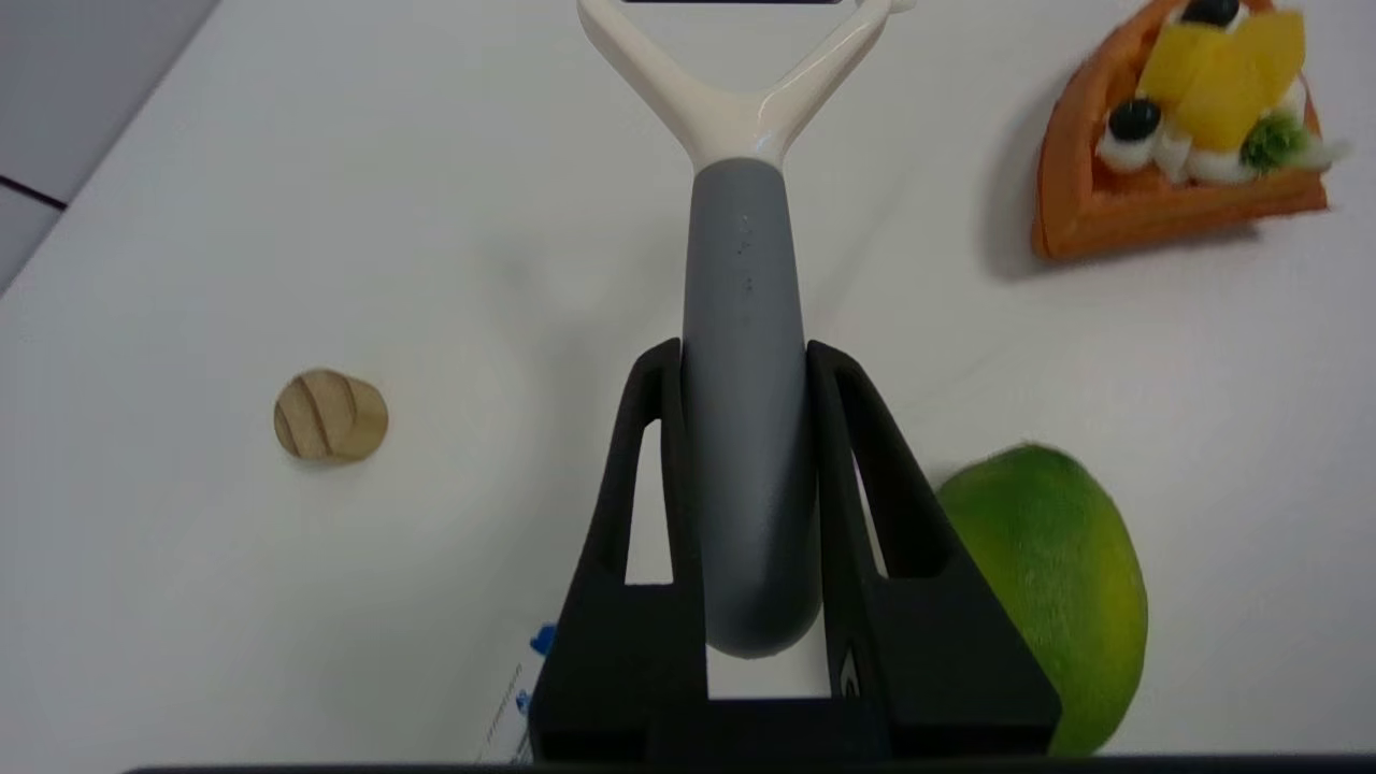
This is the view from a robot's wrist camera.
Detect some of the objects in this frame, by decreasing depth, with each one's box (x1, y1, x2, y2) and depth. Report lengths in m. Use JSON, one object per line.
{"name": "small wooden cylinder", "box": [274, 369, 388, 462], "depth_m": 0.241}
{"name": "blue and white object", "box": [476, 625, 556, 764], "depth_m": 0.219}
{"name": "waffle with fruit", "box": [1032, 0, 1346, 261], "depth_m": 0.192}
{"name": "green mango", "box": [938, 445, 1147, 756], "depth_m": 0.166}

